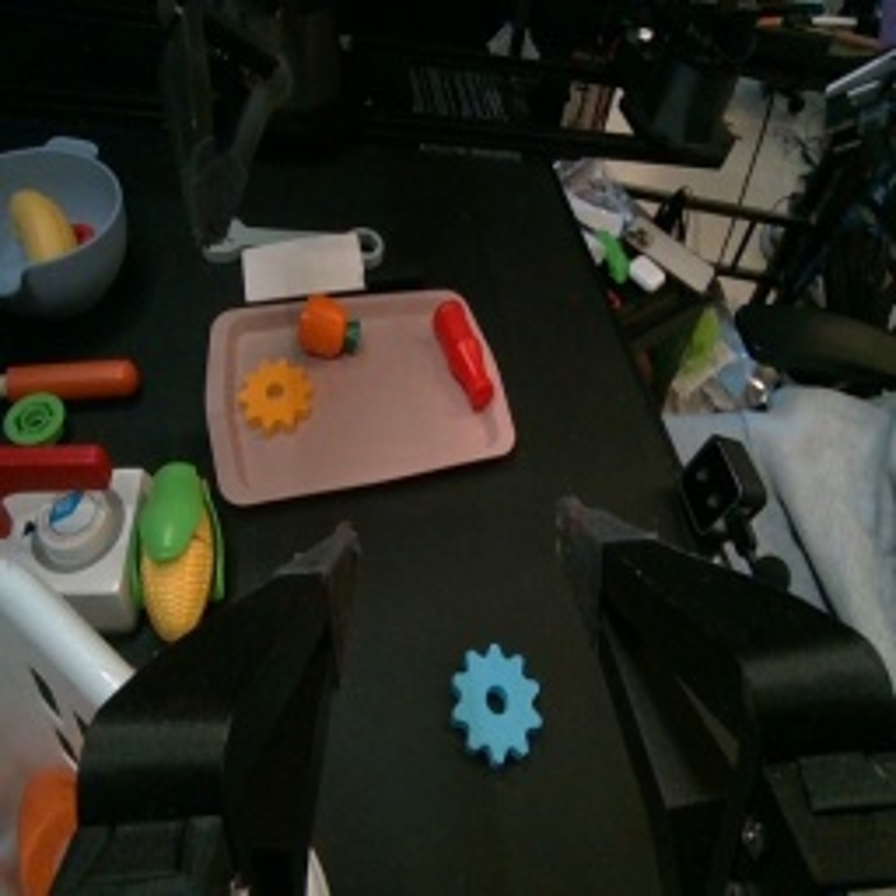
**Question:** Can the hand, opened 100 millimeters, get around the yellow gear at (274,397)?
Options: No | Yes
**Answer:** Yes

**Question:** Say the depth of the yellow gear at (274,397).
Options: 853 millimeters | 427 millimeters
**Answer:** 427 millimeters

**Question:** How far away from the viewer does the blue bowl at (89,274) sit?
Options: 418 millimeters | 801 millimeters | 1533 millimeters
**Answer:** 418 millimeters

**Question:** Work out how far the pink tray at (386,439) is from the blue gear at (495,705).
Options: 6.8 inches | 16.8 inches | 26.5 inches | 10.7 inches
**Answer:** 6.8 inches

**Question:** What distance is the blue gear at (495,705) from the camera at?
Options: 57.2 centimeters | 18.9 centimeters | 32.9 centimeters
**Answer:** 32.9 centimeters

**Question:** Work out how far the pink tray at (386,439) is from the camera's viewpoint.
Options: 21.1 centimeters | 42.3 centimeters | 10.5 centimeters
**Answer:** 42.3 centimeters

